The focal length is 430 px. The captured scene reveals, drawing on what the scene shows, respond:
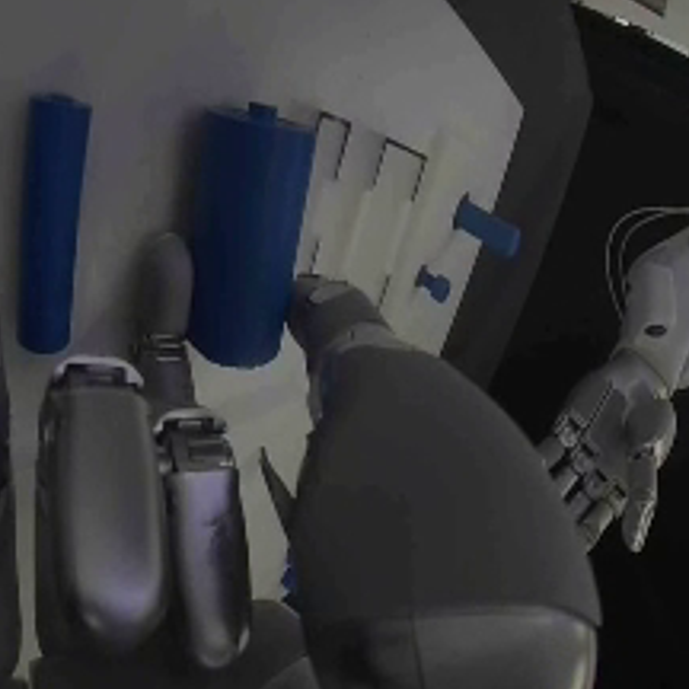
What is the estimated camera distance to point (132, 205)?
108mm

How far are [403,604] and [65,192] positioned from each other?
9.0 cm

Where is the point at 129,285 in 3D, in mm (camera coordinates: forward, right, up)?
(116, -64, 15)

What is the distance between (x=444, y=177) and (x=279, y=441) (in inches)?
6.14

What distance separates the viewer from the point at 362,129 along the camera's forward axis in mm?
159

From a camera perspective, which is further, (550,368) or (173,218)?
(550,368)

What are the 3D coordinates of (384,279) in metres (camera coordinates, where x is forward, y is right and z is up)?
(0.209, 0.020, 0.025)

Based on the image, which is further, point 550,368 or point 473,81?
point 550,368

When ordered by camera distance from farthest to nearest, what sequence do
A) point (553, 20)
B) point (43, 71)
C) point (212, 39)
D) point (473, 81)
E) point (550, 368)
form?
point (550, 368), point (553, 20), point (473, 81), point (212, 39), point (43, 71)

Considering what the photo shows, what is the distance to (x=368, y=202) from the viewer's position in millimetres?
176

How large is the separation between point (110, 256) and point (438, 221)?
0.679 ft

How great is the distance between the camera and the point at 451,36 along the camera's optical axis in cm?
21.0

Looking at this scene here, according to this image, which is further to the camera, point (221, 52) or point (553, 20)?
point (553, 20)

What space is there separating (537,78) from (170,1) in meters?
0.360

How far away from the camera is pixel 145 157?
10.6 centimetres

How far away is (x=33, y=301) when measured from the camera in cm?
8.2

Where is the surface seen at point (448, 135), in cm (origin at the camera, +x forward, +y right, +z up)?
(23.9, 6.3, 9.6)

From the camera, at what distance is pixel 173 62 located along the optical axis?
10.1 centimetres

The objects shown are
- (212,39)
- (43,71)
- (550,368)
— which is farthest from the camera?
(550,368)

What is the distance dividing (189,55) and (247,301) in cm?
5.9

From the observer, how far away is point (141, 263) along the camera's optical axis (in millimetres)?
117

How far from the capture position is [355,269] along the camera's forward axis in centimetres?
18.7

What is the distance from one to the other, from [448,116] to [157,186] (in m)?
0.184
